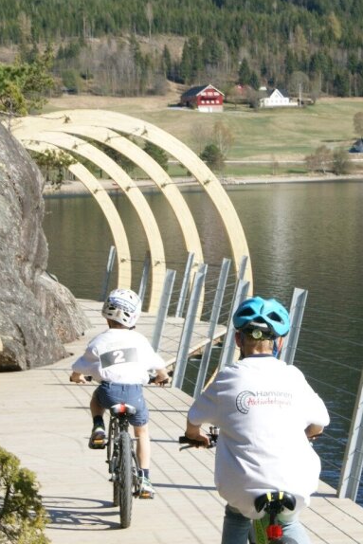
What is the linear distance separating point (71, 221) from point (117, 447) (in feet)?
162

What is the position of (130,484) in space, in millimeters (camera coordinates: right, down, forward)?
(-251, 1048, 6238)

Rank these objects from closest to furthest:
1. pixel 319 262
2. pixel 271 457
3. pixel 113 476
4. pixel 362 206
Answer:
pixel 271 457, pixel 113 476, pixel 319 262, pixel 362 206

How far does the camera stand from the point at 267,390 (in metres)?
3.98

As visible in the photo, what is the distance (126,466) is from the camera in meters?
6.21

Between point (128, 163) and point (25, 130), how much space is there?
5837cm

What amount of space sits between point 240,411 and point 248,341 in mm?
228

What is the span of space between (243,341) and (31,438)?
198 inches

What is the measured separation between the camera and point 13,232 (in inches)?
509

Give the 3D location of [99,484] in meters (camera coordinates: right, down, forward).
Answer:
(-0.47, 1.24, 7.39)

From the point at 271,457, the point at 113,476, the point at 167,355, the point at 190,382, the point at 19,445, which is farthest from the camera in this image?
the point at 190,382

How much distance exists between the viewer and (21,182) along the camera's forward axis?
43.6 ft

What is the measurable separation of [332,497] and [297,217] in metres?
50.0

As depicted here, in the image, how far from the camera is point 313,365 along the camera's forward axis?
2059 centimetres

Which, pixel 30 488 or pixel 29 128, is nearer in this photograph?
pixel 30 488

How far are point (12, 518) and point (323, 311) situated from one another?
22.9 meters

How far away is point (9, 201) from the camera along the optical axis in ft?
42.4

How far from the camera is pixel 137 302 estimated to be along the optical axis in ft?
21.1

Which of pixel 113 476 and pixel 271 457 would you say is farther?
pixel 113 476

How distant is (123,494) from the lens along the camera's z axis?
6.23 m

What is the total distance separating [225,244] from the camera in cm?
4354

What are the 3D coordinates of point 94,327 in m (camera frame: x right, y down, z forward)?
(-1.19, 0.76, 17.20)

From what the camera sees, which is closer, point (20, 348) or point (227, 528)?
point (227, 528)
